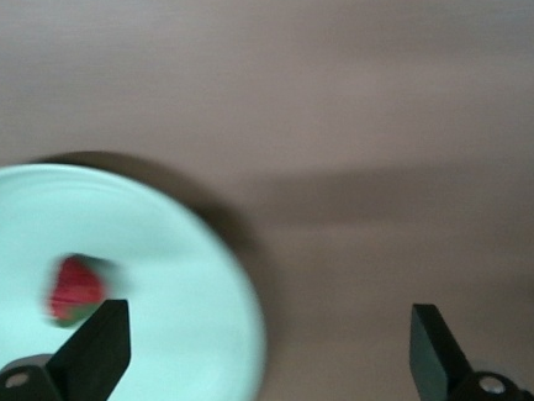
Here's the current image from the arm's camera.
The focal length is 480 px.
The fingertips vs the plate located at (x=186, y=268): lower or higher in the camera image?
lower
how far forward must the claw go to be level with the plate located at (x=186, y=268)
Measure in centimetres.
9.9
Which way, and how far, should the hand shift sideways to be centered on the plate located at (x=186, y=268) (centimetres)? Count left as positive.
5.3
